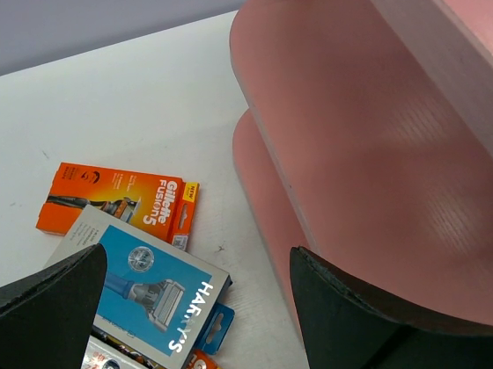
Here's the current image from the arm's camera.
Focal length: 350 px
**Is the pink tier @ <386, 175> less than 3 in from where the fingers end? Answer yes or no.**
no

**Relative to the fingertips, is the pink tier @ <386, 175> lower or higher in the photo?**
higher

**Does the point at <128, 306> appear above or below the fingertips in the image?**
below

